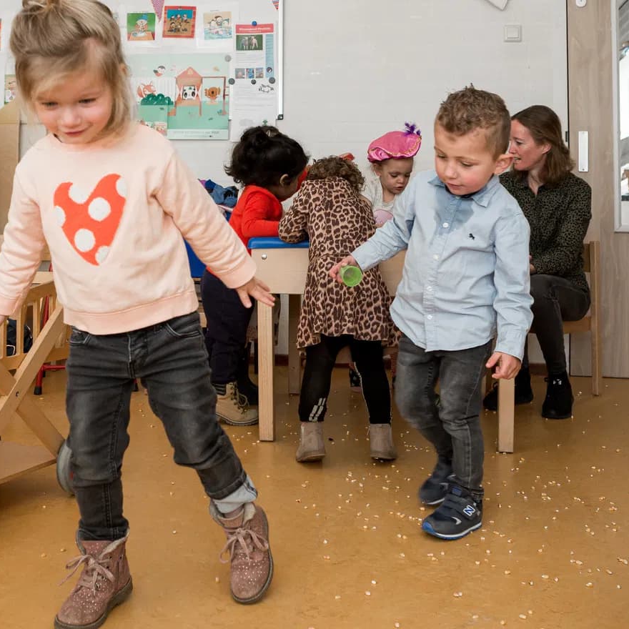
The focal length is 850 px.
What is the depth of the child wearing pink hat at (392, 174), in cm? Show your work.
Edge pixels: (411, 122), (377, 225)
True size ≈ 40.6 cm
Size in pixels = √((411 - 377)² + (225 - 122)²) = 108 px
Distance = focal length · true size / size in pixels = 850 · 40.6 / 108 = 319.5 cm
